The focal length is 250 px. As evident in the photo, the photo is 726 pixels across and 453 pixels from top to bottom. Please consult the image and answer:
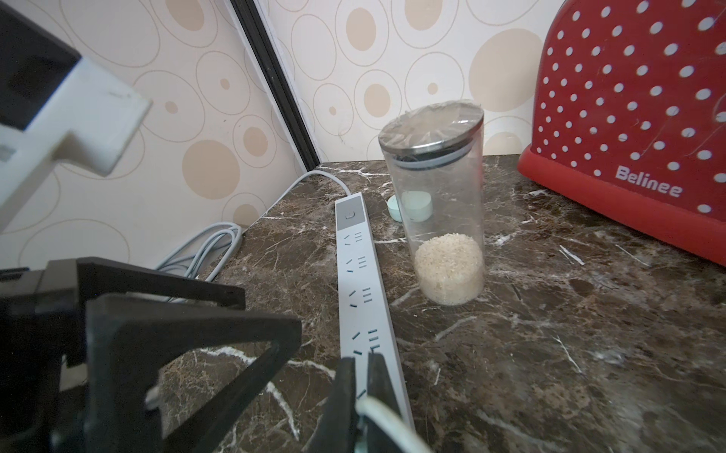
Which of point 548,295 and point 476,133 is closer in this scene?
point 476,133

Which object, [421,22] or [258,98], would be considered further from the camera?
[258,98]

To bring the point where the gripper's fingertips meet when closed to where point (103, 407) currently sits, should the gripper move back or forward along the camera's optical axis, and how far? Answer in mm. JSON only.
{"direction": "back", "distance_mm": 32}

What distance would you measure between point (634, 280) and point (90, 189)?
627 millimetres

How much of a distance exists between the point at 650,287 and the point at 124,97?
0.340 m

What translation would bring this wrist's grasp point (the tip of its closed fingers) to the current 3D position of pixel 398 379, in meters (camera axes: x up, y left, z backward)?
(-0.049, -0.025, -0.080)

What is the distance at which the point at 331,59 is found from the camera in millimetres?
496

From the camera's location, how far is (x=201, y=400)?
244 mm

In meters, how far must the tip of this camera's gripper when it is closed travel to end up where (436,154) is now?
0.116

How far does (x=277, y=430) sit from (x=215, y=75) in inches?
21.24

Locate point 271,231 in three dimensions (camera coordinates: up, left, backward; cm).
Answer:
(-1.1, 15.8, -44.5)

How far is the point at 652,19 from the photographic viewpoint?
0.171 m

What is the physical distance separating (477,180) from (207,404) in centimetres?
18.6

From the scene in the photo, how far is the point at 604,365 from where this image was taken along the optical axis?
0.564 feet

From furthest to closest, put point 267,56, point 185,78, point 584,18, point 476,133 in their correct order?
1. point 267,56
2. point 185,78
3. point 584,18
4. point 476,133

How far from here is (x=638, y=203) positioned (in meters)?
0.215

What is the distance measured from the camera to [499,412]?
170 millimetres

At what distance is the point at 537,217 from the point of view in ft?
0.935

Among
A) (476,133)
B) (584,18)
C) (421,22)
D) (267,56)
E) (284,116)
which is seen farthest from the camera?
(284,116)

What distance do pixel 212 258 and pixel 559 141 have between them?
0.549m

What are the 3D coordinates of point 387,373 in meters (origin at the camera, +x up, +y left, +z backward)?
(-0.045, -0.008, -0.082)

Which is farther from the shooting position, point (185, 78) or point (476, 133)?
point (185, 78)

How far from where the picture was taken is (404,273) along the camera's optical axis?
0.283 metres

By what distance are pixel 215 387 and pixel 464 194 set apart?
28.4 cm

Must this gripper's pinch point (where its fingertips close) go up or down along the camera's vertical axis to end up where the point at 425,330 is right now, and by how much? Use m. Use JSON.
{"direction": "down", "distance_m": 0.038}

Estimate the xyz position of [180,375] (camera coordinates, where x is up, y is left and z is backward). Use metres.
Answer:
(-0.152, 0.197, -0.275)

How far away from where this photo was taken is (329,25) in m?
0.461
